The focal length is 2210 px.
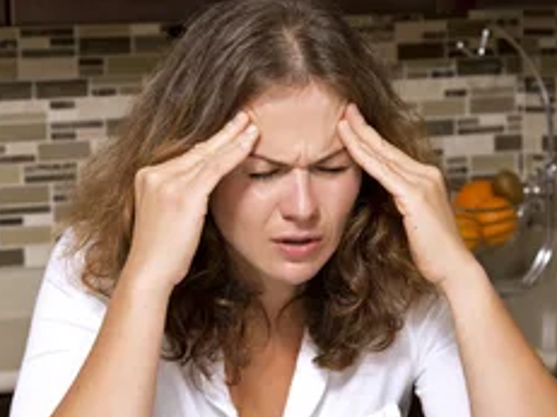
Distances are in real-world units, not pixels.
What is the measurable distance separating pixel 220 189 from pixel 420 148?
27cm

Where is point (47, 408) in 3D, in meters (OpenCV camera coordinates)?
(-0.24, 0.21, 2.29)

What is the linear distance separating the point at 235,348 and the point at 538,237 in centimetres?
199

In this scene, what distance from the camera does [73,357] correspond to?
2.35 meters

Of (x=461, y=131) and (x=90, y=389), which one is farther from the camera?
(x=461, y=131)

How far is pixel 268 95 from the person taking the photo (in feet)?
7.76

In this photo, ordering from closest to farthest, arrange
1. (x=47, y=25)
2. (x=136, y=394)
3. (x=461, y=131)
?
(x=136, y=394) → (x=47, y=25) → (x=461, y=131)

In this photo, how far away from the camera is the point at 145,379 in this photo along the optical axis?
2208 mm

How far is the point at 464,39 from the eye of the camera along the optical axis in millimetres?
4515

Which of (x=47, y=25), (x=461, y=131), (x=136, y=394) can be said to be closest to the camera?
(x=136, y=394)

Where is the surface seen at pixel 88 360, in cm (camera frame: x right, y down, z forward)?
(-19, 15, 223)

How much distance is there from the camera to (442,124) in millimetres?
4506

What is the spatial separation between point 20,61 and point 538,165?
1128 millimetres

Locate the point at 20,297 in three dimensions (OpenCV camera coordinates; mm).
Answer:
(-476, 164, 4069)

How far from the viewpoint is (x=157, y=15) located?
148 inches

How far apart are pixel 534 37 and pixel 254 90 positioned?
2214 mm

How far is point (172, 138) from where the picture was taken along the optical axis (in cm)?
243

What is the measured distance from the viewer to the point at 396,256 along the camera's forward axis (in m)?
2.50

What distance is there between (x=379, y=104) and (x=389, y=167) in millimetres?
125

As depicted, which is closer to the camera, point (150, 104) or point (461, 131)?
point (150, 104)

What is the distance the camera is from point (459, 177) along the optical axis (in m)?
4.52

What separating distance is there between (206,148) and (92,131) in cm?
187
